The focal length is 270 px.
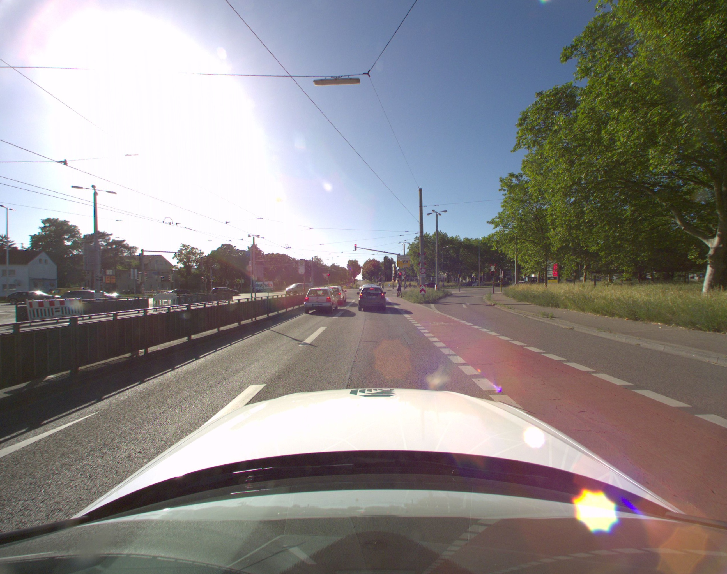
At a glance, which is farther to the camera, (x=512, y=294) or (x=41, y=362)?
(x=512, y=294)

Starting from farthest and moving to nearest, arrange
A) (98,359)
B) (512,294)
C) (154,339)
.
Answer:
1. (512,294)
2. (154,339)
3. (98,359)

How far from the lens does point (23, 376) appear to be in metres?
3.92

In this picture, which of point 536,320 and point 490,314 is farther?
point 490,314

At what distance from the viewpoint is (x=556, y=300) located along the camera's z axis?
15.4 metres

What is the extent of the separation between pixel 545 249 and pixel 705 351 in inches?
1095

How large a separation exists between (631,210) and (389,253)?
2561 cm

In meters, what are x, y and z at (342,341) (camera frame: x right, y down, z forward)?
(-0.72, 1.52, 7.50)

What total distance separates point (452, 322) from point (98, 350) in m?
10.3

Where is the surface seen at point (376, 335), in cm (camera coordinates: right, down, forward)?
(23, 150, 831)

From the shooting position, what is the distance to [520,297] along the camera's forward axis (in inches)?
814

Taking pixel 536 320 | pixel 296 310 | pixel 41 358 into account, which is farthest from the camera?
pixel 296 310

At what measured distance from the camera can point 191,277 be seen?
62.7 m

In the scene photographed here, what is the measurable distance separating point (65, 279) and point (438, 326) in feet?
317

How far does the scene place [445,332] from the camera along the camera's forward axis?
28.3 ft

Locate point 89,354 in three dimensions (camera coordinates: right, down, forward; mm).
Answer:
(-4953, 1216, 4828)

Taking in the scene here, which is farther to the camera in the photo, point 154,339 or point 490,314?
point 490,314

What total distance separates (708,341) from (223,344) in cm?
1181

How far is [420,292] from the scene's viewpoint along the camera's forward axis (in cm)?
2314

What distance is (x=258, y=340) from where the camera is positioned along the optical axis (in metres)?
7.76

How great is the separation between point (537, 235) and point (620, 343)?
28.5 m

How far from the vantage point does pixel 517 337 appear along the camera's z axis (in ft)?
25.7

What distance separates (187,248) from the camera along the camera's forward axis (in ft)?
243
